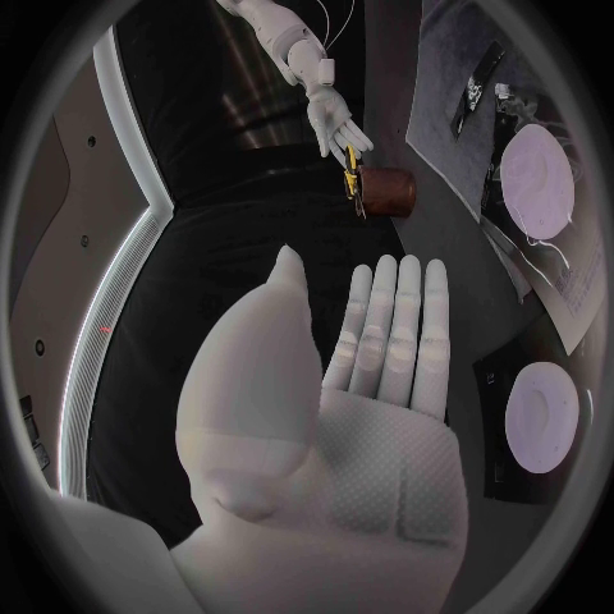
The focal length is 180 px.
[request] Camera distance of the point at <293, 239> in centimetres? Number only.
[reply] 91.3
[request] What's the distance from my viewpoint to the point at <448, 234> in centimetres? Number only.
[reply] 20.1
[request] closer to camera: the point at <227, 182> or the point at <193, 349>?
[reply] point at <193, 349>
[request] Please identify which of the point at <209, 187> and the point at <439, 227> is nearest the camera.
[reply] point at <439, 227>
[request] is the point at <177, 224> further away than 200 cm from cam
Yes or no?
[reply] no
